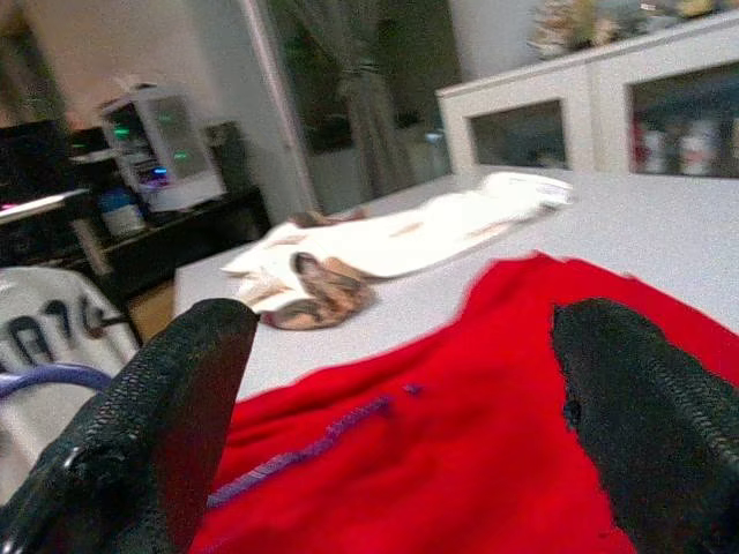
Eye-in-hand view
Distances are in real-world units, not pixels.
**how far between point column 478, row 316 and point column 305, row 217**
Best guess: 50.2 cm.

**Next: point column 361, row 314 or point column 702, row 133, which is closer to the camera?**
I'd say point column 361, row 314.

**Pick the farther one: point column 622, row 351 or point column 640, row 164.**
Point column 640, row 164, I'd say.

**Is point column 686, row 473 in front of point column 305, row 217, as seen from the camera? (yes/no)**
Yes.

